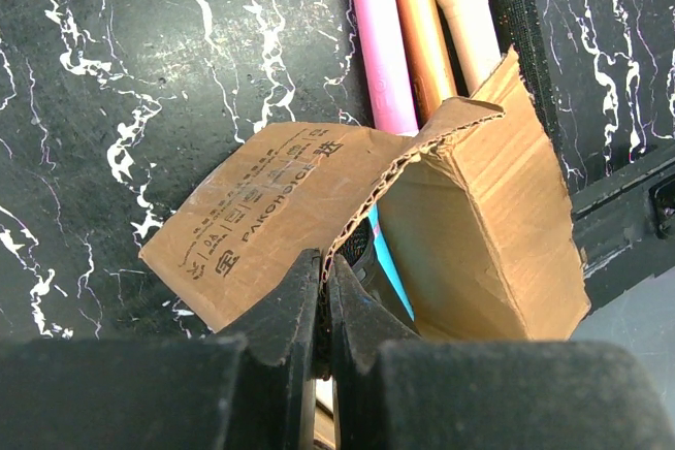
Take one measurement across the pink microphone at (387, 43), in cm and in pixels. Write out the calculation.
Real size ≈ 3.3 cm
Edge pixels: (362, 48), (403, 41)
Size in pixels = √((403 - 362)² + (48 - 41)²) = 42 px
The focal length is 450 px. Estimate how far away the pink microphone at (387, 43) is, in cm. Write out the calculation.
Depth = focal length · real size / size in pixels = 450 · 3.3 / 42 = 35.4 cm
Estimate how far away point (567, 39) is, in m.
0.449
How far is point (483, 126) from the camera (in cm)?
22.5
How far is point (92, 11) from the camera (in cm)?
30.2
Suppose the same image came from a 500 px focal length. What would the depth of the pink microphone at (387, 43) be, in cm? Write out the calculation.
Depth = focal length · real size / size in pixels = 500 · 3.3 / 42 = 39.3 cm
